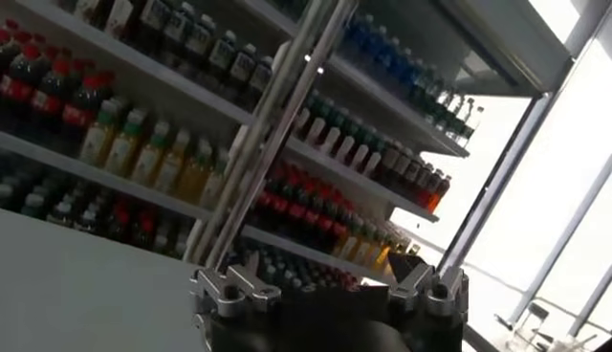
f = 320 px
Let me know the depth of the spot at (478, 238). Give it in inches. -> roughly 111.0 in
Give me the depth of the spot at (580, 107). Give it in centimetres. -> roughly 259.9 cm
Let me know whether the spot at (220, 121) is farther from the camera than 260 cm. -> no
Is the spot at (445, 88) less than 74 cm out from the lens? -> no
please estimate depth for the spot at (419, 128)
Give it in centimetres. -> roughly 140.6 cm
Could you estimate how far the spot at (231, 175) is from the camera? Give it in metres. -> roughly 1.077 m
